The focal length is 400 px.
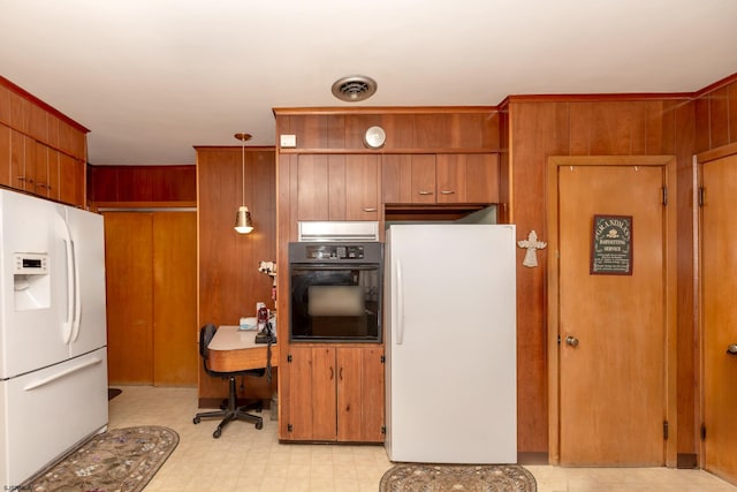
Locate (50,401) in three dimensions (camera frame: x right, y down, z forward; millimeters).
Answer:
(-2065, 1008, 2604)

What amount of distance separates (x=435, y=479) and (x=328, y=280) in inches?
58.4

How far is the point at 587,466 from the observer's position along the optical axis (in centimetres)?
271

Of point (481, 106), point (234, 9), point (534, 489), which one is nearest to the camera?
point (234, 9)

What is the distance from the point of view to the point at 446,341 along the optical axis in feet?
8.78

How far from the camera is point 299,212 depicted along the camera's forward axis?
300cm

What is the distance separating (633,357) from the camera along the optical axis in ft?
8.88

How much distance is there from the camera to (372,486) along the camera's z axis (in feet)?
8.18

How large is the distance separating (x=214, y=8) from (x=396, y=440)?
2.67 metres

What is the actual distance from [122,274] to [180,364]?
49.6 inches

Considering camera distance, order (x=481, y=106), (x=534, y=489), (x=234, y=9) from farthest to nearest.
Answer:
(x=481, y=106), (x=534, y=489), (x=234, y=9)

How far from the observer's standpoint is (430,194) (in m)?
2.98

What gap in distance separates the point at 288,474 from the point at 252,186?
260cm

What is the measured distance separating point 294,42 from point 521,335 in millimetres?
2300

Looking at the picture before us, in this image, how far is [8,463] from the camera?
228cm

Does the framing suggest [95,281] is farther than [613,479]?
Yes

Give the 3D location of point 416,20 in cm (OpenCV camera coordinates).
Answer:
(22, -106, 189)

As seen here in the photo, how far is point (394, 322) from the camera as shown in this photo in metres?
2.70

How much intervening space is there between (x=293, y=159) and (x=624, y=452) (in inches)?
121

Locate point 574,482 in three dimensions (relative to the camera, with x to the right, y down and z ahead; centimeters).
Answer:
(131, 150, 255)

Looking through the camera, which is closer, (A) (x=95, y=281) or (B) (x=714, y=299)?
(B) (x=714, y=299)

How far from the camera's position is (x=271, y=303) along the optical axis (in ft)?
13.5

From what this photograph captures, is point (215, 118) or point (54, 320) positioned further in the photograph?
point (215, 118)
